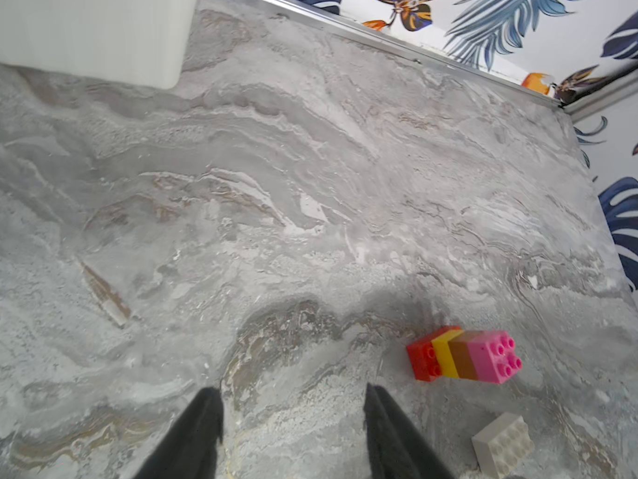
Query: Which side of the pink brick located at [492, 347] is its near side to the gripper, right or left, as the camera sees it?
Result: left
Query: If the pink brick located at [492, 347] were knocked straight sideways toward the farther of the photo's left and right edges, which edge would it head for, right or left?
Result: left
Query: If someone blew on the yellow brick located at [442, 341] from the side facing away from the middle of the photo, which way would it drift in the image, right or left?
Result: left
